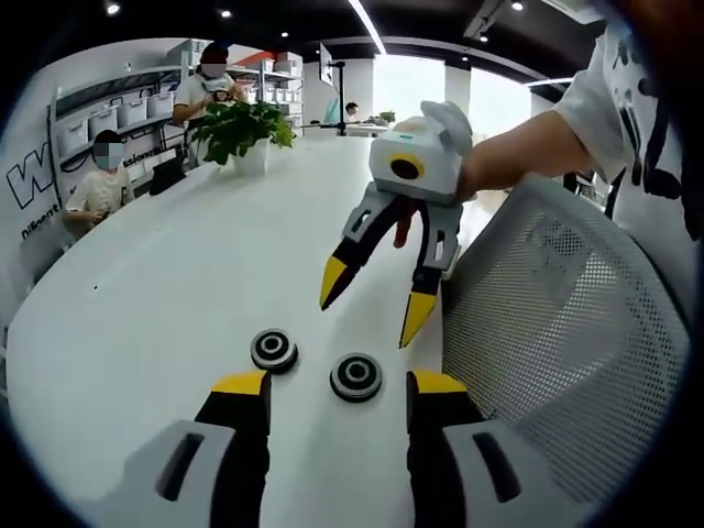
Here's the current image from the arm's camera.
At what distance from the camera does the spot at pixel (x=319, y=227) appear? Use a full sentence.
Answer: Relative to the camera, the spot at pixel (x=319, y=227) sits at a depth of 40.5 cm.
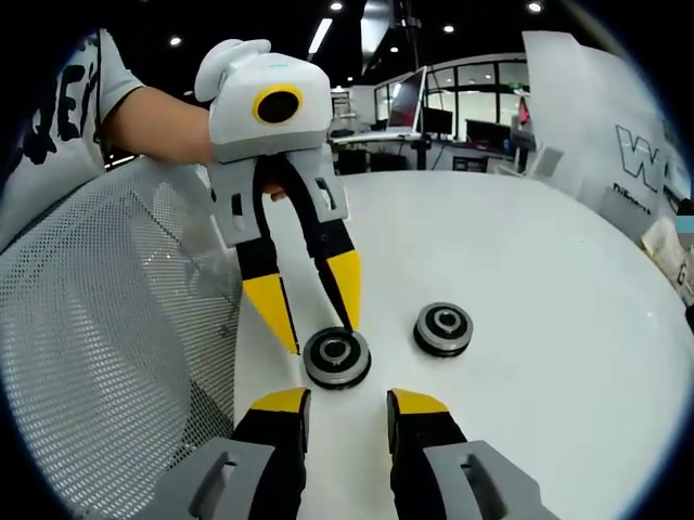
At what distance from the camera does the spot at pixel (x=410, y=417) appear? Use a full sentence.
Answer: Relative to the camera, the spot at pixel (x=410, y=417) sits at a depth of 7.1 cm.
